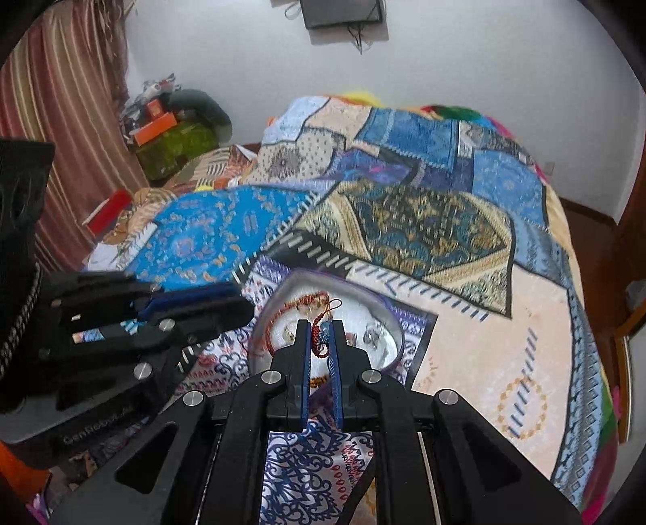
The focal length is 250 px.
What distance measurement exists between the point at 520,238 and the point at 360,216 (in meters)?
0.198

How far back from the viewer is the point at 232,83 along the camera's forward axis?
1218mm

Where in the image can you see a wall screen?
[343,12]

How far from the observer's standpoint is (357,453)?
0.369ft

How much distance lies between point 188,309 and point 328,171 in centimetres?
47.7

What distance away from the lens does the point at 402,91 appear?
1013 millimetres

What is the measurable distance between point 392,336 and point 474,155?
570 mm

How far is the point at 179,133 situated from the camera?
47.78 inches

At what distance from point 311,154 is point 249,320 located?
50.1 centimetres

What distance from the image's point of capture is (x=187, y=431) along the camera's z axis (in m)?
0.050

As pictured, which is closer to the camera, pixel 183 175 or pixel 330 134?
pixel 330 134

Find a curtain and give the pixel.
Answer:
(60, 120)

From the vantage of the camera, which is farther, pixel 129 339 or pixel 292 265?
pixel 292 265

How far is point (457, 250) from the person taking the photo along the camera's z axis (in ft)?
0.733

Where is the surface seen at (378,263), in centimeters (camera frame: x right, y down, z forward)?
(5.9, -0.3, 22.5)

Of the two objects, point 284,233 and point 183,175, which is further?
point 183,175

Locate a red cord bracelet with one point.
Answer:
(315, 334)

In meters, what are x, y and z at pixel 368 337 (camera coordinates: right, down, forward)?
(0.035, 0.046, 0.154)

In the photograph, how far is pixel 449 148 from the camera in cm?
51.0

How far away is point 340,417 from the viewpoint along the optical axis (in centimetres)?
6.5
